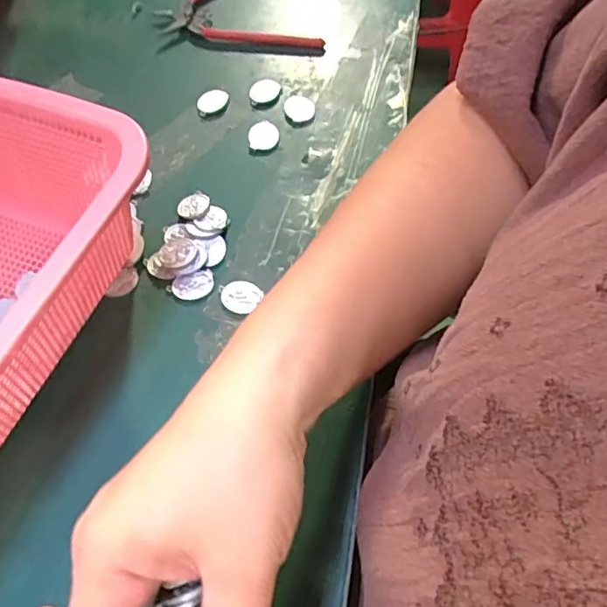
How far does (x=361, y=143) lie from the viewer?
410 mm

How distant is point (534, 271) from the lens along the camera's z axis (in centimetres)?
17.3

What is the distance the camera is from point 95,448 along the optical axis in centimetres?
30.2

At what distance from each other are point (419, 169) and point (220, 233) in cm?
15.2

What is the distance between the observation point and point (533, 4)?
0.24 m

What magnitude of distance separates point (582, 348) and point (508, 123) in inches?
5.38

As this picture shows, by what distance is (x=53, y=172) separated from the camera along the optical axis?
34.6cm

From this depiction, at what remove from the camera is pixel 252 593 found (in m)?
0.18

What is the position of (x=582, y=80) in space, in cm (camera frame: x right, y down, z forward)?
(9.7, -7.7, 19.9)

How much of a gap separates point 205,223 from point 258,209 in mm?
37

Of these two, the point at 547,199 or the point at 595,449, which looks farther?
the point at 547,199

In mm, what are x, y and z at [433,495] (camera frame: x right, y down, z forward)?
(42, 63, 188)

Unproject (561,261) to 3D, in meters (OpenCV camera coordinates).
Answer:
(0.074, -0.012, 0.166)

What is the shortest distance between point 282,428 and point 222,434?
0.066ft

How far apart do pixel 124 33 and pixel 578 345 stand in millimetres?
473

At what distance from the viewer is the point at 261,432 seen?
7.34 inches

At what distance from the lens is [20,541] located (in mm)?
283

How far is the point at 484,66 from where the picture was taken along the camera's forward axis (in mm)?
253

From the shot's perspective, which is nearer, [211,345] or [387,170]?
[387,170]

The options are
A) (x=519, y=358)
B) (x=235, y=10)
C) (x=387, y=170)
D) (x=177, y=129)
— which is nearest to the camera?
(x=519, y=358)

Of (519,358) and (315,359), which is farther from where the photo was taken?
(315,359)

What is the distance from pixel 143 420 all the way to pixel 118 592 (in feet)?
0.44

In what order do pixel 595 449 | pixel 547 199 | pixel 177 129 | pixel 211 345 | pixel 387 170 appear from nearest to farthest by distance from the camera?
pixel 595 449 → pixel 547 199 → pixel 387 170 → pixel 211 345 → pixel 177 129
